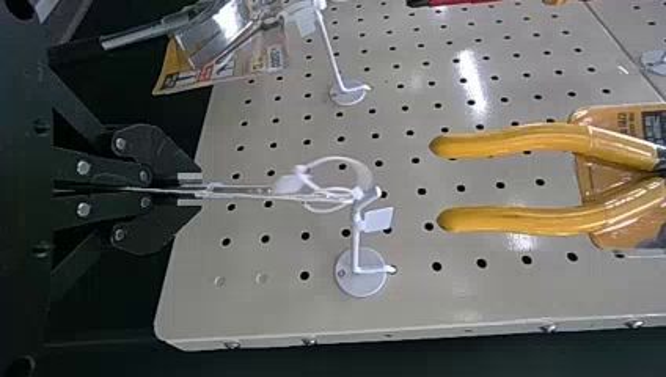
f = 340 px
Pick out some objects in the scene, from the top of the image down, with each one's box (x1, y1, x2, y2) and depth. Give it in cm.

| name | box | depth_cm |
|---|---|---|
| white pegboard hook | [284, 0, 371, 105] | 25.4 |
| metal tool with black handle | [49, 0, 281, 69] | 22.4 |
| yellow handled pliers | [430, 123, 666, 236] | 14.7 |
| white pegboard hook | [275, 156, 396, 297] | 21.8 |

